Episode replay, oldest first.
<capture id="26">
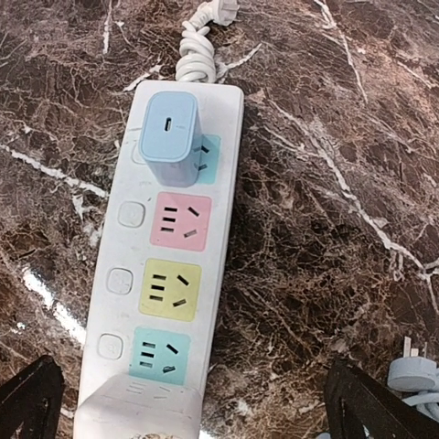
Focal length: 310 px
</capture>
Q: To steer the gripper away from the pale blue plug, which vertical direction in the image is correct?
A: down
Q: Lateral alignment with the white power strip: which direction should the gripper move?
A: left
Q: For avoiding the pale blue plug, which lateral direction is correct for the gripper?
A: right
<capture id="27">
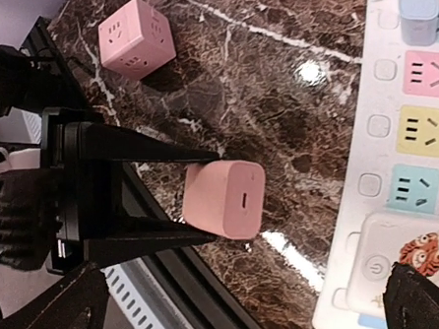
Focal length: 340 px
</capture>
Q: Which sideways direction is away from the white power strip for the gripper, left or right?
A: left
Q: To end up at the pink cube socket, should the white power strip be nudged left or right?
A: left
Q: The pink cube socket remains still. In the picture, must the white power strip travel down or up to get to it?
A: up
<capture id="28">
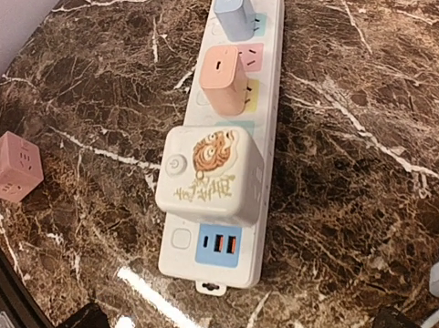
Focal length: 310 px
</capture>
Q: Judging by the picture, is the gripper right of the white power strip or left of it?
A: left
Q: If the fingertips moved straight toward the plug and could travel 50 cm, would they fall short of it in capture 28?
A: no
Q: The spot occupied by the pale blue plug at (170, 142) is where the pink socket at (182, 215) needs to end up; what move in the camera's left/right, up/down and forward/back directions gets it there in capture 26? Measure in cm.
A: 0.5 cm left; 3.6 cm up; 3.5 cm back
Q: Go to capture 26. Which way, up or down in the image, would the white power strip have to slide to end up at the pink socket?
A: up
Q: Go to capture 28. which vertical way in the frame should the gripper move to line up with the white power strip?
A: up
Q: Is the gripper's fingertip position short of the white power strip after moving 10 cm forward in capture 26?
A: no
